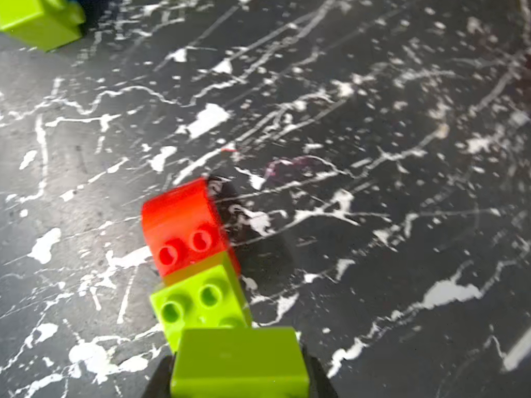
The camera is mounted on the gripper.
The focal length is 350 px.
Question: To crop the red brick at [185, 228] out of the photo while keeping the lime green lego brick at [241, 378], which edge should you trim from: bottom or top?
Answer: Top.

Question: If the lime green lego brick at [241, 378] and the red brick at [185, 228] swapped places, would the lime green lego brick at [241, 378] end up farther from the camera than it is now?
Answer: Yes.

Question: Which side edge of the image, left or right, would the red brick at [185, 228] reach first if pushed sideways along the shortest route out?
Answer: Left.

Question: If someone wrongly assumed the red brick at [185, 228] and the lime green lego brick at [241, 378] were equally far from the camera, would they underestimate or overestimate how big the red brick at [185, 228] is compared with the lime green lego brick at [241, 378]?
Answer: Underestimate.

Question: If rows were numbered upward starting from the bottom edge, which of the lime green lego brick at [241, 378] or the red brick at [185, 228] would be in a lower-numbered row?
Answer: The lime green lego brick.

